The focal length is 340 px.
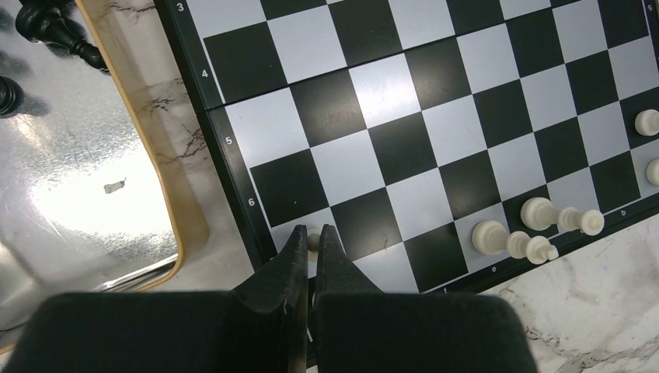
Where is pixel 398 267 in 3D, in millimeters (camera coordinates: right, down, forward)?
(35, 42, 182)

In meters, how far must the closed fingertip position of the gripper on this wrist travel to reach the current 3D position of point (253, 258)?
0.04

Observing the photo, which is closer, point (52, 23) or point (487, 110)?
point (52, 23)

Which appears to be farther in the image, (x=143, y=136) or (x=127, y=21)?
(x=127, y=21)

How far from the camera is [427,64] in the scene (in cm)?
17.8

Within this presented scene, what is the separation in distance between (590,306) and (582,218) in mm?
112

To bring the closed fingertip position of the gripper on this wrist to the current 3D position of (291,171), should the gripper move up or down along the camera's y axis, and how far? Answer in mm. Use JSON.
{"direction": "up", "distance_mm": 28}

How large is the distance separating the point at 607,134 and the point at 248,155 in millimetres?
213

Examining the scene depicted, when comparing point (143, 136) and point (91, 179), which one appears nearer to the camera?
point (143, 136)

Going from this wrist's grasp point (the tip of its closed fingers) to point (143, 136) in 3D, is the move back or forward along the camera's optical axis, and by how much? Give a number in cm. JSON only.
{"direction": "back", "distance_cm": 2.4}

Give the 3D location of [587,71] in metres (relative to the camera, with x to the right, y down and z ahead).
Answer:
(0.151, -0.070, 0.197)

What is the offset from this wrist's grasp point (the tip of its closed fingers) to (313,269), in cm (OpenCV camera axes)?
(0.2, 0.3, -5.5)

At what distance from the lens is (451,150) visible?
18.4cm

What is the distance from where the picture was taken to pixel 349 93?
17.1 centimetres

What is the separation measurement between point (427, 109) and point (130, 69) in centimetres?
14.9

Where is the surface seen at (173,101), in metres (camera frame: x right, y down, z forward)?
(-0.081, -0.046, 0.171)

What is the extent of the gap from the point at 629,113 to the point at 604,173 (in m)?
0.04

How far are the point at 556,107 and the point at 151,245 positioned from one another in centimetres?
23.7

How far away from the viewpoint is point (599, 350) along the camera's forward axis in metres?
0.23

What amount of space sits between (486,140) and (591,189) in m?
0.08

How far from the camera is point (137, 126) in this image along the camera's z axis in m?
0.12

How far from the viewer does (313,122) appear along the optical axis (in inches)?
6.66

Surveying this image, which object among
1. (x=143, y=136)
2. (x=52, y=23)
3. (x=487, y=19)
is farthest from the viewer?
(x=487, y=19)

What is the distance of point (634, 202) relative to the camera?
0.21m

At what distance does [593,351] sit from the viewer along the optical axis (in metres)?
0.23

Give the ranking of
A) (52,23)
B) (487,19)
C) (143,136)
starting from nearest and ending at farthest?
(143,136) < (52,23) < (487,19)

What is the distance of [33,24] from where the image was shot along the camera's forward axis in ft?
0.47
